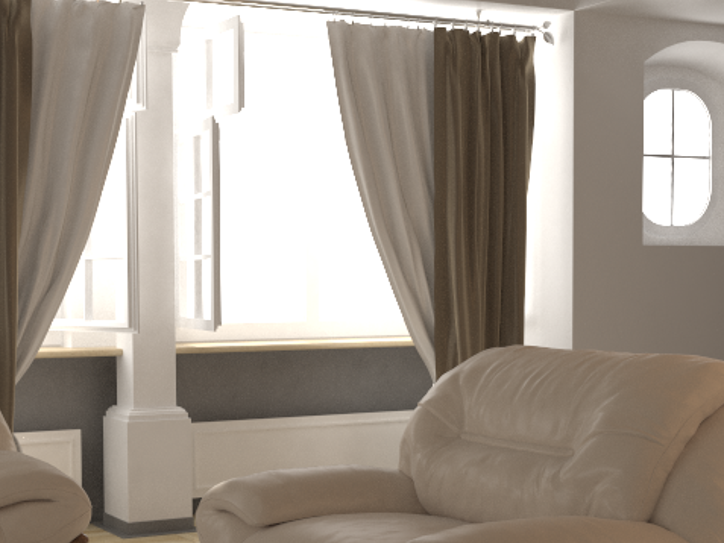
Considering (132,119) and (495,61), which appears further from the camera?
(495,61)

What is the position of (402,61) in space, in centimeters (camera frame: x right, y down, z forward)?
(17, -92, 600)

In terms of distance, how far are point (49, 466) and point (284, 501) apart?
0.81 m

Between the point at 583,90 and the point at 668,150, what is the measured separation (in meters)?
0.83

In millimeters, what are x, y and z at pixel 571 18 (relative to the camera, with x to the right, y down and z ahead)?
(938, -1138, 6299)

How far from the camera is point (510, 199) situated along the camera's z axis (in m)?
6.23

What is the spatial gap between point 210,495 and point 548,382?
962 millimetres

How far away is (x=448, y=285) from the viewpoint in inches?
238

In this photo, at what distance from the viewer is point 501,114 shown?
6.20m

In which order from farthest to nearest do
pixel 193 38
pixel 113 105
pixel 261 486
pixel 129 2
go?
1. pixel 193 38
2. pixel 129 2
3. pixel 113 105
4. pixel 261 486

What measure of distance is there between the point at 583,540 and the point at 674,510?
31cm

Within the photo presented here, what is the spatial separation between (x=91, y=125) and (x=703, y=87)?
3.27 m

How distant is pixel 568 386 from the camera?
3395mm

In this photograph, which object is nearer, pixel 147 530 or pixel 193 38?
pixel 147 530

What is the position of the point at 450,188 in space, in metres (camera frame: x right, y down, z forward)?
(0.38, -0.36, 6.03)

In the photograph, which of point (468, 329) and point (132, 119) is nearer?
point (132, 119)

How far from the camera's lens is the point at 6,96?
501 centimetres

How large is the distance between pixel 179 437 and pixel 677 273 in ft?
8.29

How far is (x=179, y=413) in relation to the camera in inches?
228

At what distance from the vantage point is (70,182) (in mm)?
5202

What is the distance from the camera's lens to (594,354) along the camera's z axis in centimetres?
352

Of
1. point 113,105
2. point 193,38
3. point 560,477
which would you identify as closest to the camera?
point 560,477

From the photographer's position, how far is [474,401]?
3.66 metres
